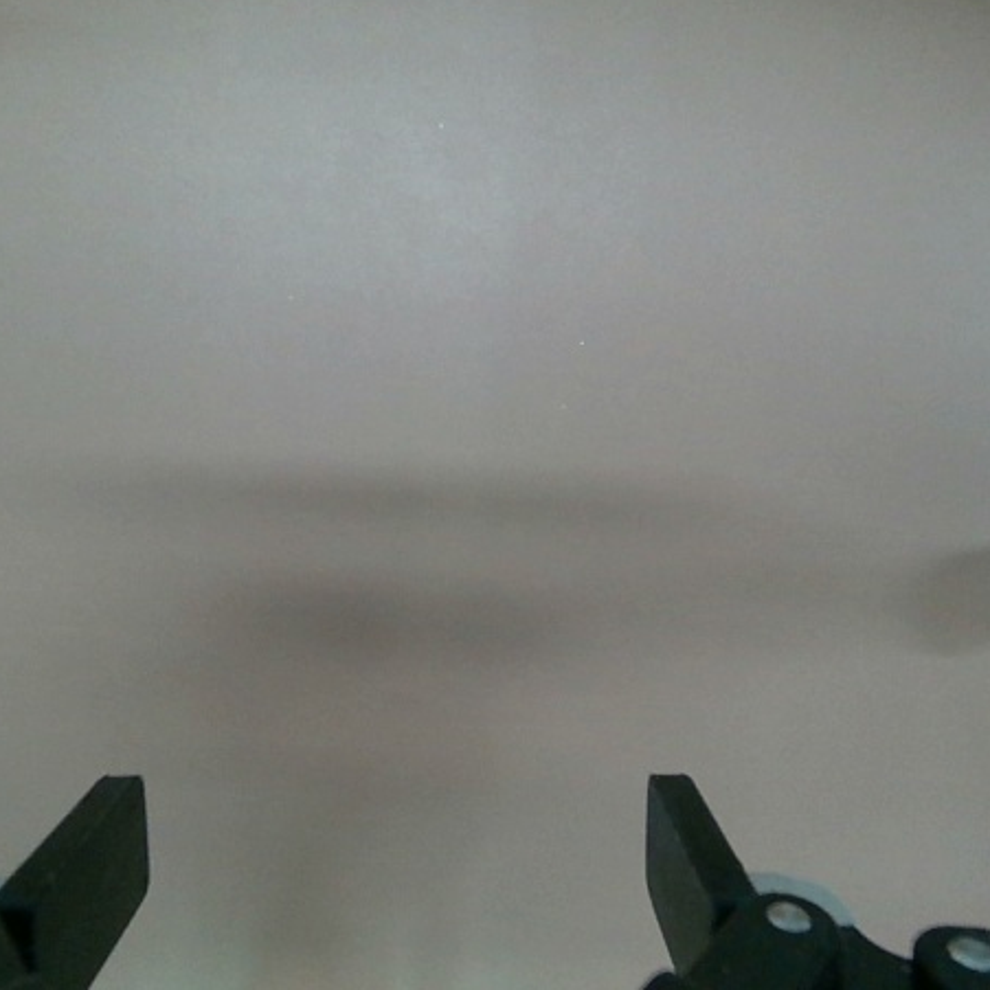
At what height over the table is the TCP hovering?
16.5 inches
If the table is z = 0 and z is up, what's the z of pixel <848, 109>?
0.0 inches
